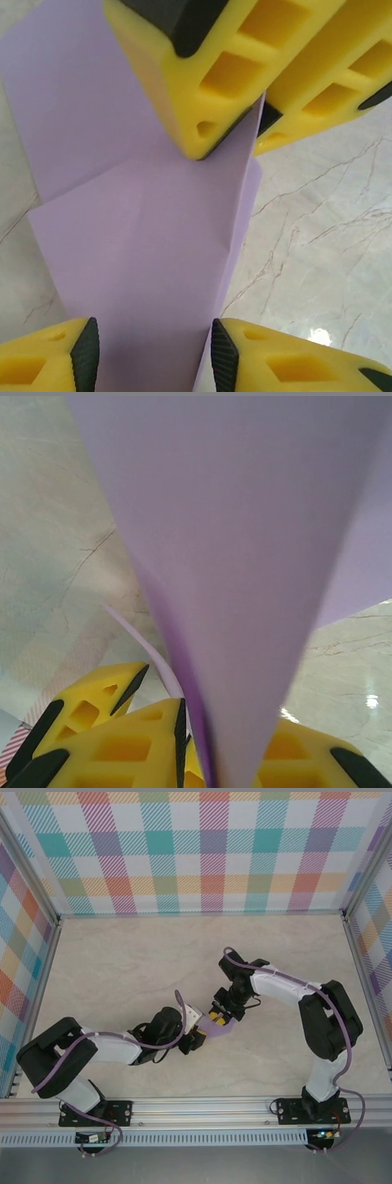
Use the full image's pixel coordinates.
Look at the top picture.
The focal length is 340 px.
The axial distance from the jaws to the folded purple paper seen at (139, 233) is 1.5 inches.
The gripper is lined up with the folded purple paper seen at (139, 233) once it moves 0.2 inches to the left and 0.4 inches up.
